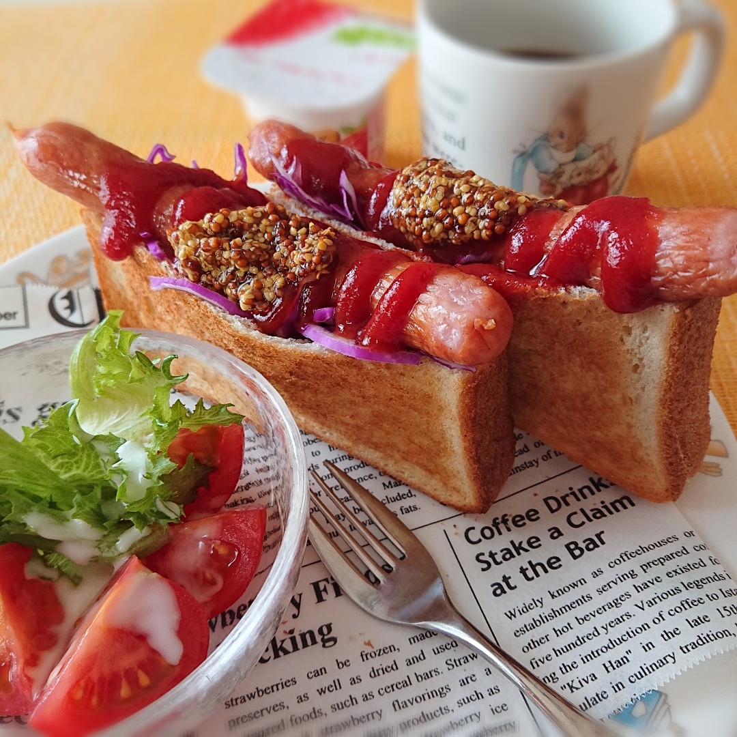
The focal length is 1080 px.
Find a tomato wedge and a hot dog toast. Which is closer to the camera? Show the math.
Tomato wedge: at (213, 555), depth: about 23.3 cm
Hot dog toast: at (348, 389), depth: about 26.2 cm
Comparison: 23.3 < 26.2
Answer: tomato wedge
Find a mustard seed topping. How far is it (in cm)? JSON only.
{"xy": [456, 204], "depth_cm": 25.7}
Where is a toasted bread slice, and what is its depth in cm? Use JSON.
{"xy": [611, 380], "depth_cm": 25.3}
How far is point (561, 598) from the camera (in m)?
0.24
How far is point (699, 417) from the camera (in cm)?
25.8
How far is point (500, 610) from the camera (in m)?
0.24
